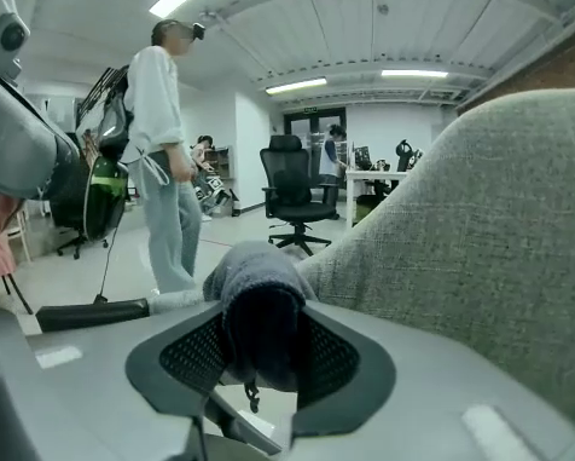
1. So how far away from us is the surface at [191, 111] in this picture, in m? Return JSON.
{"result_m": 3.01}
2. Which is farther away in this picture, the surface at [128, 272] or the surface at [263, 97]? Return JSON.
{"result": "surface at [263, 97]"}
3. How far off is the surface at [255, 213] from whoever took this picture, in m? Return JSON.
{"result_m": 3.32}
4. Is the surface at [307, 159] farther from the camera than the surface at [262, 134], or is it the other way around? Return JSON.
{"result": "surface at [262, 134]"}
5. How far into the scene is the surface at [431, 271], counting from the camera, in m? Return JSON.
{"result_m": 0.10}
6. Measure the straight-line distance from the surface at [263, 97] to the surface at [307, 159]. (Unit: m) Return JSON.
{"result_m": 2.99}
